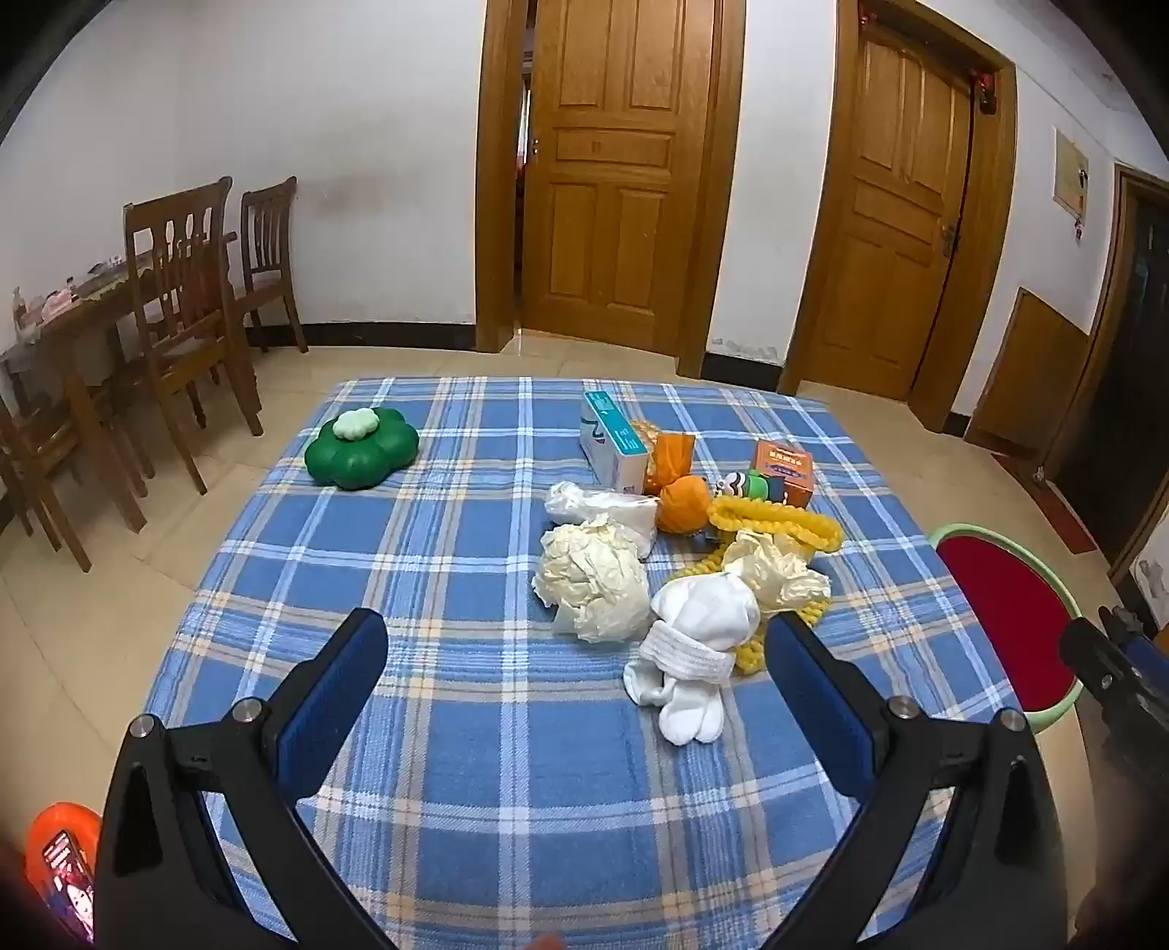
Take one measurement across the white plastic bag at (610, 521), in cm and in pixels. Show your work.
Physical size ≈ 7.0 cm
Endpoints: (546, 509), (656, 530)
Size in pixels = √((656 − 546)² + (530 − 509)²) = 112 px
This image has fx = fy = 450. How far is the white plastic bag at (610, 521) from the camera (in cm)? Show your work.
Distance = focal length × physical size / size in pixels = 450 × 7.0 / 112 = 28.1 cm
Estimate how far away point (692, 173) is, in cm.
148.2
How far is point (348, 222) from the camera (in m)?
1.603
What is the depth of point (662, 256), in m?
1.758
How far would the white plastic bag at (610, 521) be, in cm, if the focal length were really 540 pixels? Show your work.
Distance = focal length × physical size / size in pixels = 540 × 7.0 / 112 = 33.8 cm
